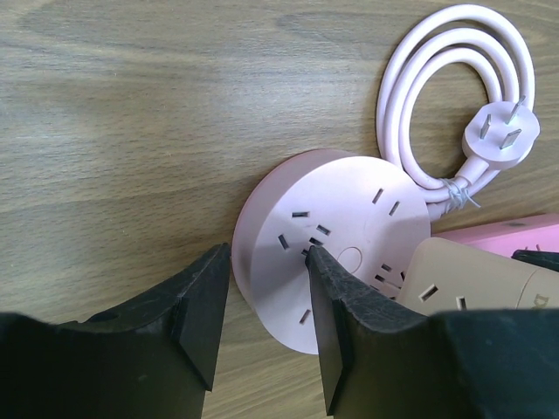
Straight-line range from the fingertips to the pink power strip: 175 millimetres.
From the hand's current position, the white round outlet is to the right.
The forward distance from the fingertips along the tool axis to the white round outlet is 18 millimetres.
